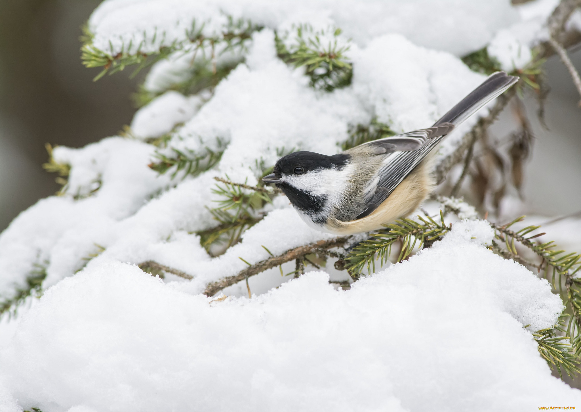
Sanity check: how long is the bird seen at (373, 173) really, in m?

0.122 meters

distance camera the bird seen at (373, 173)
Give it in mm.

231 millimeters

